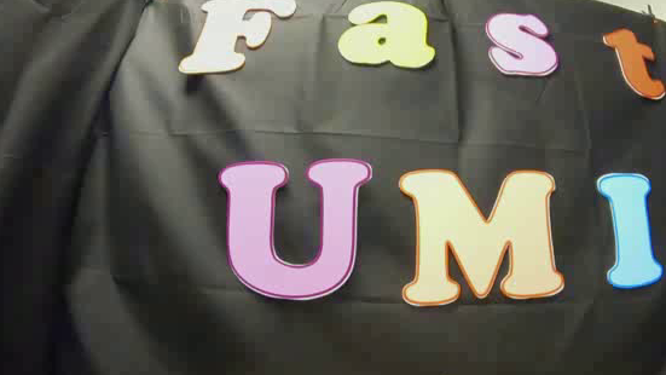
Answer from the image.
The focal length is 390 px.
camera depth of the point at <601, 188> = 0.721 m.
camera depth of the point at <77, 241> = 0.810 m.
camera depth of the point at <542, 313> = 0.690 m.
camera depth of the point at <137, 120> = 0.872 m.
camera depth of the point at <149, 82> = 0.906 m.
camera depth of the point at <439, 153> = 0.795 m.
